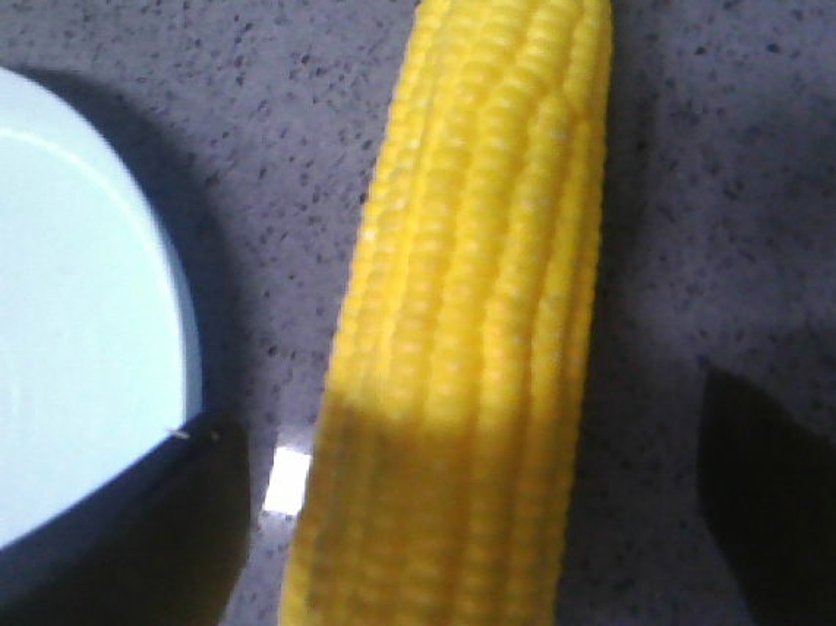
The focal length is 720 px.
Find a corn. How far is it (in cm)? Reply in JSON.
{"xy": [434, 515], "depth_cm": 12.0}
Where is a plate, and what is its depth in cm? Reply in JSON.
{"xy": [98, 341], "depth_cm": 18.6}
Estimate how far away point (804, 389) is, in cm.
15.4
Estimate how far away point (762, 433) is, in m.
0.097
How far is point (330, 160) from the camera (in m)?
0.185
